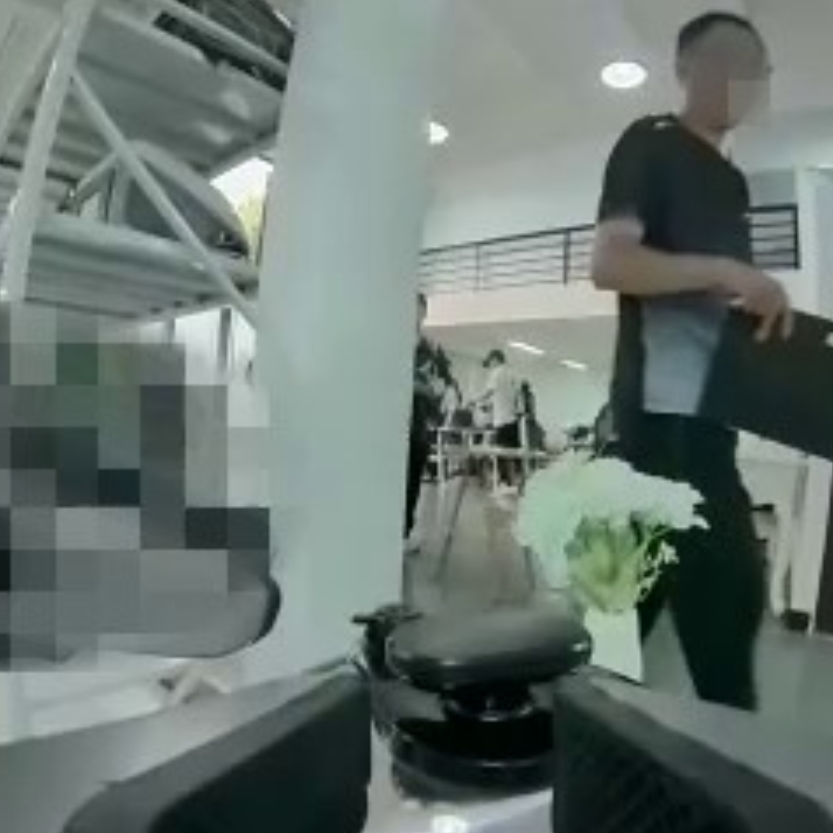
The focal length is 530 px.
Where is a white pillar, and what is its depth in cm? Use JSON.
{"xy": [351, 190], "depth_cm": 96.9}
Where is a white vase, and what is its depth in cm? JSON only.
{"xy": [614, 638], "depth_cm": 47.4}
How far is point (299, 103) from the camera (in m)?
0.988
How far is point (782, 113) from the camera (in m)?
5.720
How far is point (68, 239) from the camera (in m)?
0.830
